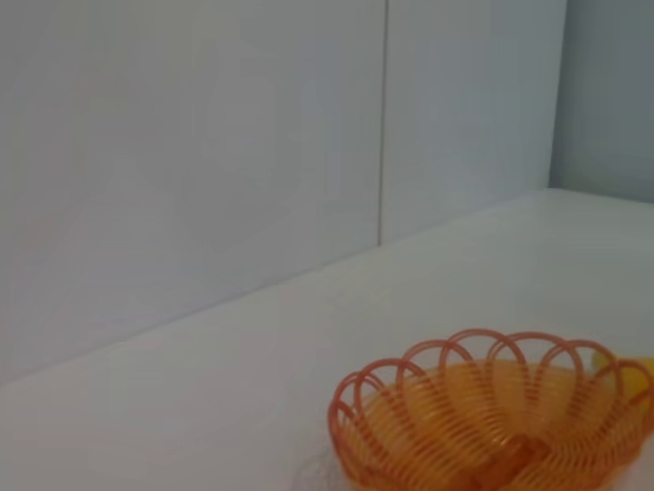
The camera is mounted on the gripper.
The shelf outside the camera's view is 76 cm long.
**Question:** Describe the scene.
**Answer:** An orange basket with a looped rim sits on a plain white surface, with something yellow partly visible behind it at the right. Behind the surface is a pale wall with a vertical seam, and a greyer surface stands at the far right.

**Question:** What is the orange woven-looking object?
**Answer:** A basket.

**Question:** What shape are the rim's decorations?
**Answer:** They are rounded, overlapping loops.

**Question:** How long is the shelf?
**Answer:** The shelf is 76 cm long.

**Question:** What is the distance between the camera and the spot at [543, 47]? Tell me briefly.
**Answer:** It's roughly 35.4 in from the lens.

